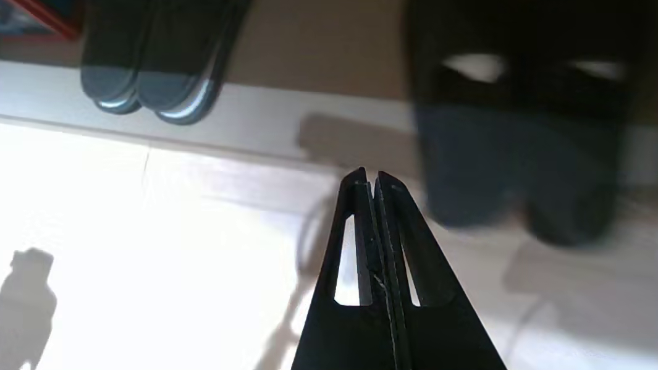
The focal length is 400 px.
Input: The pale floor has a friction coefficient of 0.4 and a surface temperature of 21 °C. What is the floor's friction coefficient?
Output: 0.4
Input: Do you think the spot at x=602, y=57 or the spot at x=228, y=79 is closer to the camera?
Output: the spot at x=602, y=57
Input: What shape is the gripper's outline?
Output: Tapered, roughly triangular
Input: whats closer to the camera the blurred slippers at pixel x=518, y=158 or the spot at x=105, y=355
Output: the blurred slippers at pixel x=518, y=158
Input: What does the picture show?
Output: A black gripper points over a brightly lit pale surface, with dark slipper-like items along the far side and shadows cast across the scene.
